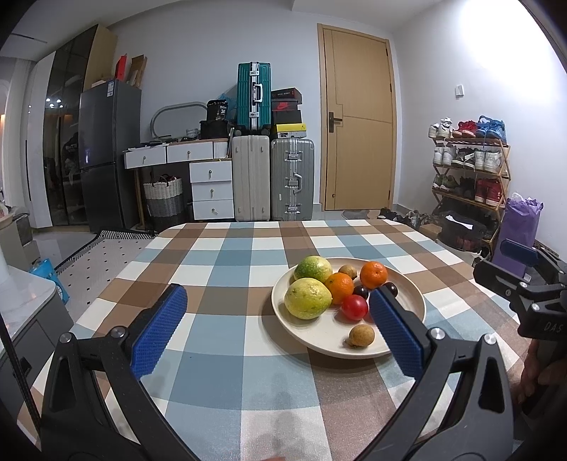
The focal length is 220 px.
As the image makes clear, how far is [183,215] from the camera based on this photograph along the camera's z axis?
5.911 feet

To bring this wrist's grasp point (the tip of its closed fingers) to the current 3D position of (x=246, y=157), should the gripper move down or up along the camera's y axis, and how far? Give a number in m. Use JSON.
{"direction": "up", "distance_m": 0.533}

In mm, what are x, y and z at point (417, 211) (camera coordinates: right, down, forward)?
(1430, -108, 1886)

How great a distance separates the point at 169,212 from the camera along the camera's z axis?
168.6cm

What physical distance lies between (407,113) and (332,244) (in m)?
2.398

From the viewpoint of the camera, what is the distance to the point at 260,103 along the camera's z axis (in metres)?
1.554

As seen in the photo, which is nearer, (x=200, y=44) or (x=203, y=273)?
(x=203, y=273)

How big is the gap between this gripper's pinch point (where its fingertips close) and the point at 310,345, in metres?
0.096

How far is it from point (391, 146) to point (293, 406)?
8.713 ft

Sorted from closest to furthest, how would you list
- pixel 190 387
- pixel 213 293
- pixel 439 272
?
pixel 190 387 → pixel 213 293 → pixel 439 272

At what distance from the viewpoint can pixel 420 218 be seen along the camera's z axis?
1.669 metres

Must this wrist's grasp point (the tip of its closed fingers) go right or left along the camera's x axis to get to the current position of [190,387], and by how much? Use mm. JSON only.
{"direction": "left", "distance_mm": 79}

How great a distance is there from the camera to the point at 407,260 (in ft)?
1.233

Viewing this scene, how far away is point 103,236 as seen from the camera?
155.4cm

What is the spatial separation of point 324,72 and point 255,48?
769 millimetres

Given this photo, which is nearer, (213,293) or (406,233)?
(213,293)

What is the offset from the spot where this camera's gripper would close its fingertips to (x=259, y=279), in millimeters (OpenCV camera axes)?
(-28, 55, 201)

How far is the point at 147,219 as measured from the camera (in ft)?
5.910

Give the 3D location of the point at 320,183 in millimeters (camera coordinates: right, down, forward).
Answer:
(460, -406, 2259)

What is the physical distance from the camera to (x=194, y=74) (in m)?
1.739

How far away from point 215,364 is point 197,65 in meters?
2.451

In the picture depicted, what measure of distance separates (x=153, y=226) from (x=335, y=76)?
237.2 cm

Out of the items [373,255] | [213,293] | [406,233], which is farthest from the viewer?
[406,233]

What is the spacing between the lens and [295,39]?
1.723m

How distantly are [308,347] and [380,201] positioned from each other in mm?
2528

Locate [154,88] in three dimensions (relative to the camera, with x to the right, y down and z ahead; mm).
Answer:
(-1310, -1416, 1721)

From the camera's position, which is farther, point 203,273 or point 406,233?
point 406,233
